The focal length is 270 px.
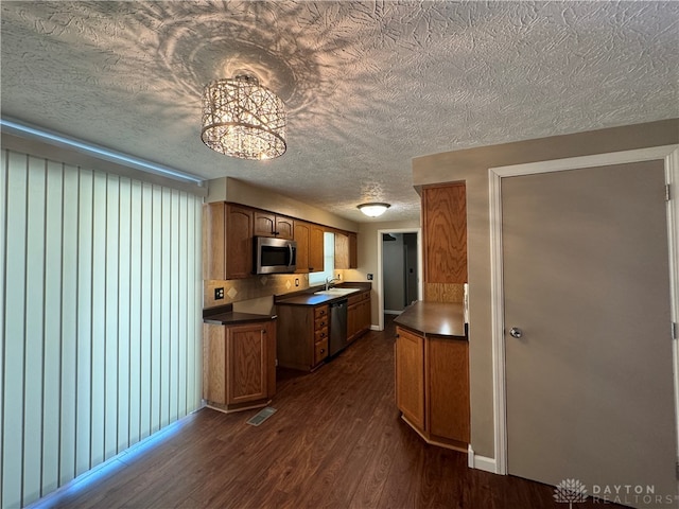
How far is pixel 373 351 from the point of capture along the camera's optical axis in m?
4.44

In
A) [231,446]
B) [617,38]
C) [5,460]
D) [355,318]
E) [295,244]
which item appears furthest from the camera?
[355,318]

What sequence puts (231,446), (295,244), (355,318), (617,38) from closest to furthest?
(617,38)
(231,446)
(295,244)
(355,318)

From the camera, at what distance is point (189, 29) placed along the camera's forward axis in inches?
37.2

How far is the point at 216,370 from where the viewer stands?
2682mm

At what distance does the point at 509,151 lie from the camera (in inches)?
75.0

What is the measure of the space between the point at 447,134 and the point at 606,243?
1.21 metres

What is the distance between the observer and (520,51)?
106 centimetres

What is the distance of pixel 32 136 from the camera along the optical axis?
1.67 m

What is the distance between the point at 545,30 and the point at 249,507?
2.74 m

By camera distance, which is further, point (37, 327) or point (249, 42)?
point (37, 327)

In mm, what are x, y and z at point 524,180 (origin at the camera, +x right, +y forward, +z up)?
(1288, 1858, 513)

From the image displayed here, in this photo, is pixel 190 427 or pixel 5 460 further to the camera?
pixel 190 427

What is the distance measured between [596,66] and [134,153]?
2.85 m

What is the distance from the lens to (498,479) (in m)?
1.82

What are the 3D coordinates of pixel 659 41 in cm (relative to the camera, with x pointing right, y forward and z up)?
(121, 101, 81)

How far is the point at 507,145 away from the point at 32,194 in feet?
10.3

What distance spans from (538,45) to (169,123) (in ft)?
6.24

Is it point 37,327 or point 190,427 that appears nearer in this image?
point 37,327

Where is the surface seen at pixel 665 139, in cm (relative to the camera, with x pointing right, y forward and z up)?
(194, 159, 68)

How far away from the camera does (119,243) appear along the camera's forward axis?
6.84 ft

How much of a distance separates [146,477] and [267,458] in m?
0.81

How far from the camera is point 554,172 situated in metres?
1.79
